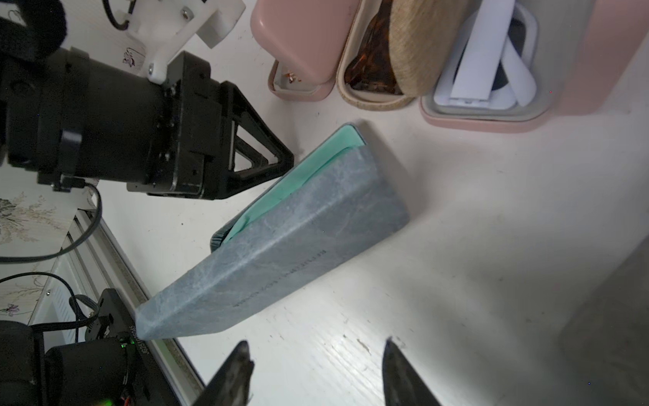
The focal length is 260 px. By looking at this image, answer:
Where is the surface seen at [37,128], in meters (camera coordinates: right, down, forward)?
(-0.126, -0.030, 0.106)

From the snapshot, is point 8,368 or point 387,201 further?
point 8,368

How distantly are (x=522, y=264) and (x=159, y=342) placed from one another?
314 millimetres

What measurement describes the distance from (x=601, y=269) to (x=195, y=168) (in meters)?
0.201

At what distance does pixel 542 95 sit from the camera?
0.486 ft

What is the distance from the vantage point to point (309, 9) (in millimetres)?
185

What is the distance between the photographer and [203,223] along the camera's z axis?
26.4 cm

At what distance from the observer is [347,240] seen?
13.8cm

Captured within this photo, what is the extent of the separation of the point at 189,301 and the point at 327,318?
9.1 cm

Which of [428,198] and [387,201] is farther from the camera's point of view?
[428,198]

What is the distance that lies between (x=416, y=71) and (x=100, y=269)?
0.439m

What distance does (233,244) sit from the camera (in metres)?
0.124

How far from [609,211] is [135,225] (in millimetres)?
432

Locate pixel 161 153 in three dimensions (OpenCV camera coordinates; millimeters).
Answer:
(-89, -25, 134)

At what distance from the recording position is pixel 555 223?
138 mm

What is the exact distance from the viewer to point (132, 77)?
13.1 centimetres

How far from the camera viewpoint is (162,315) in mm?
140

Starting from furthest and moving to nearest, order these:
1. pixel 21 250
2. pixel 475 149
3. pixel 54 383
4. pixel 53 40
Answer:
pixel 21 250 > pixel 54 383 > pixel 475 149 > pixel 53 40

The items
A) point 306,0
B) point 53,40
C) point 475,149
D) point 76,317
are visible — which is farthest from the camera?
point 76,317

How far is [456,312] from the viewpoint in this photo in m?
0.147

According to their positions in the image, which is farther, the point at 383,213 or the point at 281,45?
the point at 281,45

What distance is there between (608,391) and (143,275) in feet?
1.262

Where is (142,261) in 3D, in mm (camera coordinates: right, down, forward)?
(-225, 67, 303)
